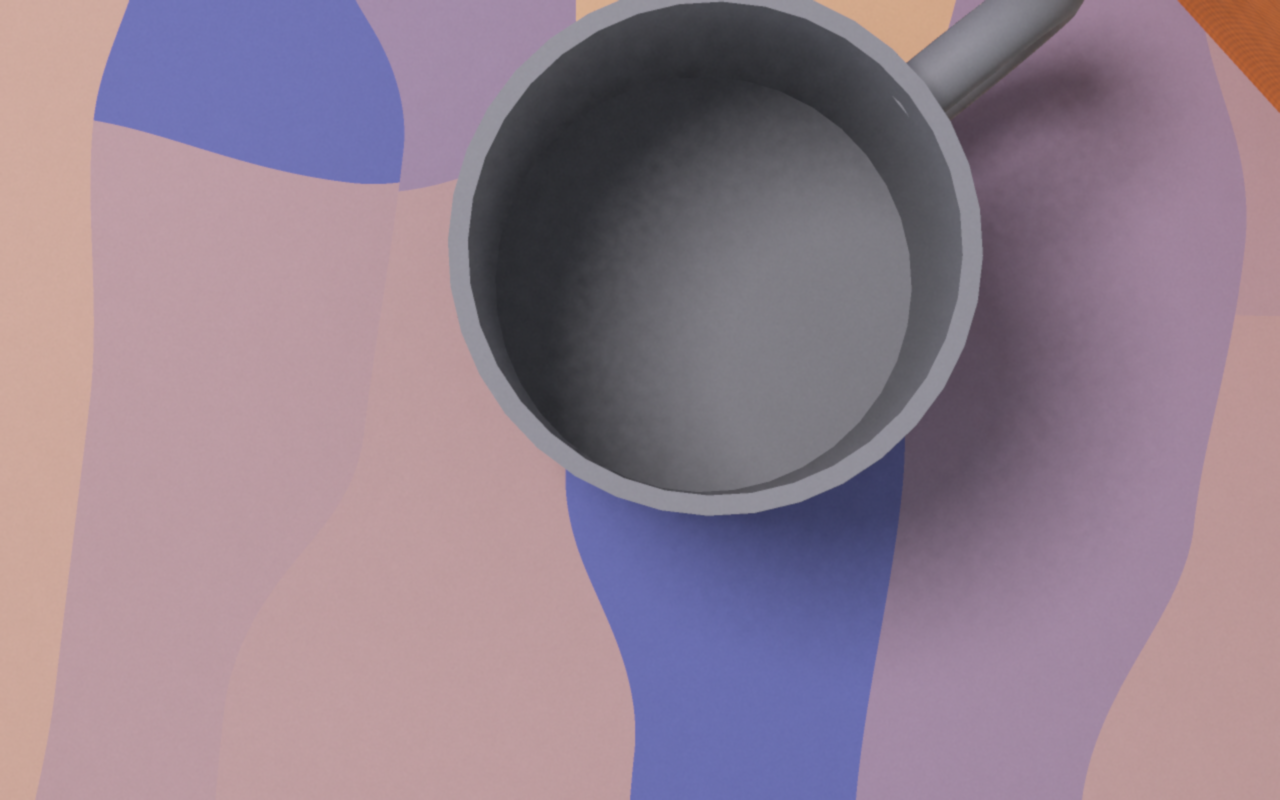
Which is closer: the surface at (509,406), the surface at (787,645)?
Answer:
the surface at (509,406)
Could you check which is nearer to the camera, the surface at (498,392) or the surface at (778,383)?
Answer:
The closer one is the surface at (498,392).
Depth reading at the mug at (727,242)?
Answer:
45.8 cm, roughly.
What depth does the camera see the surface at (516,432) at?
Answer:
It's about 46.1 cm away.
For this image, determine the depth of the surface at (478,395).
Answer:
Approximately 46.1 cm.
I'm wondering how far the mug at (727,242) is from the surface at (787,645).
Answer:
The distance is about 7.3 cm.
